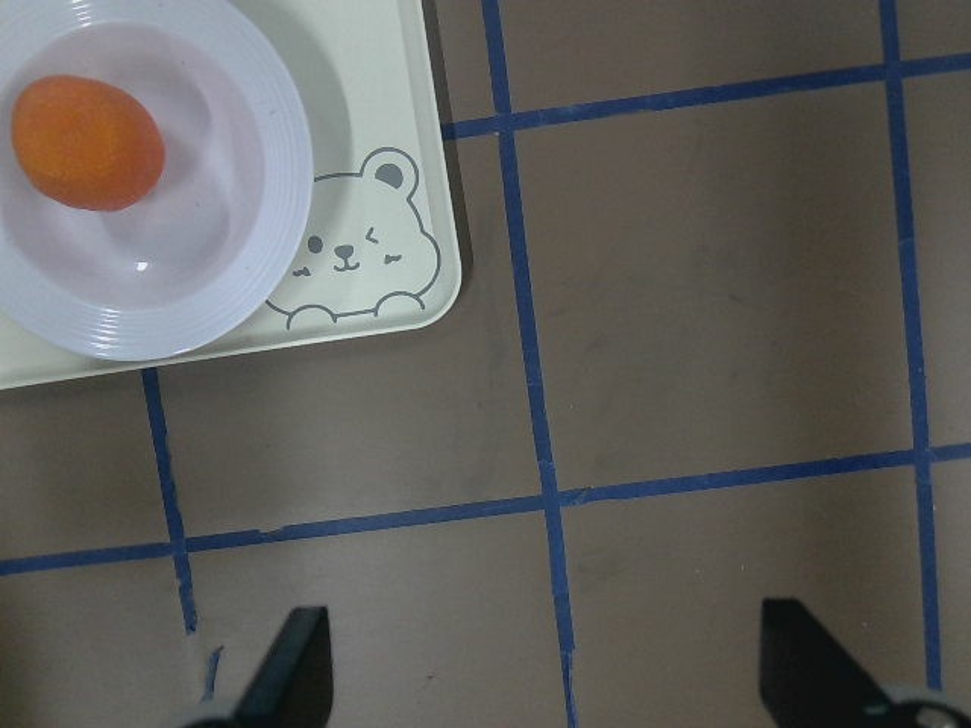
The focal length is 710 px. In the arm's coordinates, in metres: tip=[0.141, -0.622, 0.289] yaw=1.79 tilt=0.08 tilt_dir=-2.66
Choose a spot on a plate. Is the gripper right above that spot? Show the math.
Plate: pixel (146, 281)
Spot straight below the gripper: (518, 438)
Offset right in the picture ≈ -0.231 m
Offset up in the picture ≈ 0.105 m
Picture right, in the arm's axes = (cos(yaw), sin(yaw)) = (cos(1.79), sin(1.79)) = (-0.217, 0.976)
Picture up, in the arm's axes = (-sin(yaw), cos(yaw)) = (-0.976, -0.217)
Move = offset right × picture right + offset up × picture up = -0.231 × (-0.217, 0.976) + 0.105 × (-0.976, -0.217) = (-0.052, -0.248) m
Target = tip + move = (0.141, -0.622) + (-0.052, -0.248) = (0.089, -0.870) m
Distance to move = √((-0.052)² + (-0.248)²) = 0.253 m
Lined up (within 0.02 m)? 0.253 ≥ 0.02, so no
